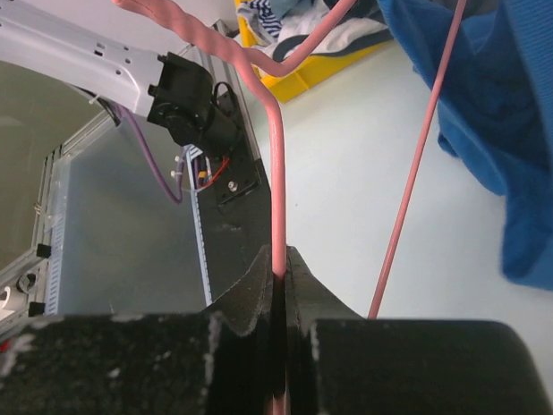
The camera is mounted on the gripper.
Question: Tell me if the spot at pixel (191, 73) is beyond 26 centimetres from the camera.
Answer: Yes

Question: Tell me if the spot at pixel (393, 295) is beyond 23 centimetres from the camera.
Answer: Yes

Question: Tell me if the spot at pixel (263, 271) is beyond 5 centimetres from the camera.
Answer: Yes

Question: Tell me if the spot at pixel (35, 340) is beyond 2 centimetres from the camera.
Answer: Yes

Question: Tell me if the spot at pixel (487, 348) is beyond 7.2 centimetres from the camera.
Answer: No

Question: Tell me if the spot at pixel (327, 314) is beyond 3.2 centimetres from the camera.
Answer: Yes

